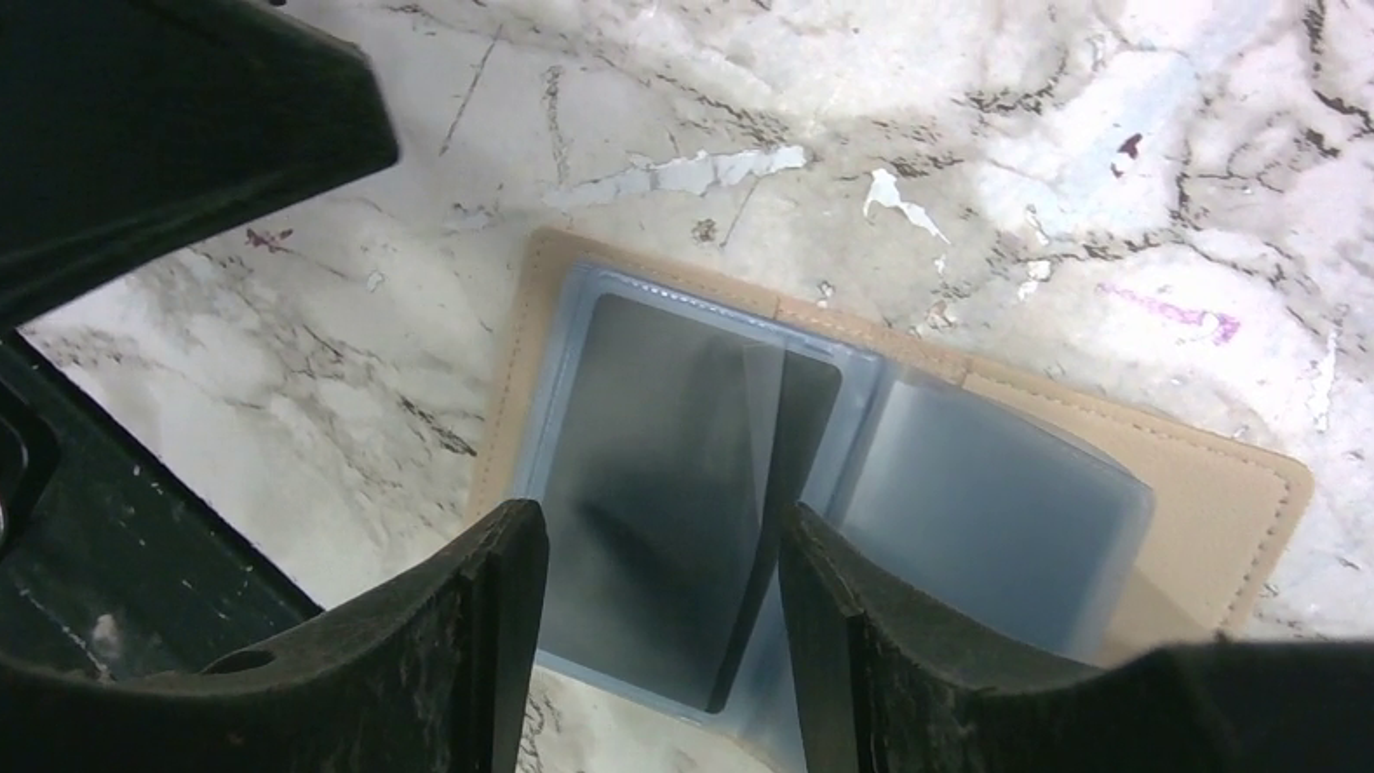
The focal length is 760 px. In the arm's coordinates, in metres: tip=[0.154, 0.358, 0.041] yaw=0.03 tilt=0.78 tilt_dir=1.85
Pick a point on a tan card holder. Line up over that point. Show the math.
Tan card holder: pixel (1232, 491)
Going straight down, the gripper lands at: (690, 491)
Gap right in the picture ≈ 0.110 m
Gap up in the picture ≈ 0.004 m
Picture right, in the arm's axes = (cos(yaw), sin(yaw)) = (cos(0.03), sin(0.03)) = (1.000, 0.030)
Picture up, in the arm's axes = (-sin(yaw), cos(yaw)) = (-0.030, 1.000)
Move = gap right · picture right + gap up · picture up = 0.110 · (1.000, 0.030) + 0.004 · (-0.030, 1.000) = (0.110, 0.007) m
New position = tip + move = (0.154, 0.358) + (0.110, 0.007) = (0.264, 0.365) m
Distance to move = √(0.110² + 0.007²) = 0.110 m
Already lined up (within 0.02 m)? 0.110 ≥ 0.02, so no
